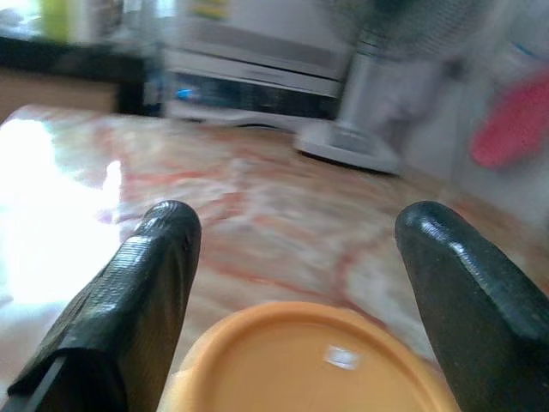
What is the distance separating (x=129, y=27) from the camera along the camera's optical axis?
924mm

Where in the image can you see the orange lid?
(308,360)

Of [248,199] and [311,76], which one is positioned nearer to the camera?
[248,199]

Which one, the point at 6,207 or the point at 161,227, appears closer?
the point at 161,227

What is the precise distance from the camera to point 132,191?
1.388 ft

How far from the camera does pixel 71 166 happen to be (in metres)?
0.456

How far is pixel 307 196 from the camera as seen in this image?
54.8cm

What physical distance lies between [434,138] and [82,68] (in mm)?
933

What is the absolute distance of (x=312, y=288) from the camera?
1.083ft

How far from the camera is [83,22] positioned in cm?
89.2

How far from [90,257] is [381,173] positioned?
0.667 meters

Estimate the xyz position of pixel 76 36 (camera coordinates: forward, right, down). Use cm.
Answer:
(90.1, -52.2, -44.5)

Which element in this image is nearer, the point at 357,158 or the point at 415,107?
the point at 357,158

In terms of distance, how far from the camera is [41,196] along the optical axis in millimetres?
373

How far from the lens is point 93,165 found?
1.561ft

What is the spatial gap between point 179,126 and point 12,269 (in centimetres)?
56.3

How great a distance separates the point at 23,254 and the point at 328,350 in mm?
258

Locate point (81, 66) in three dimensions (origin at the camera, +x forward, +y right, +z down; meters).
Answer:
(0.897, -0.507, -0.365)
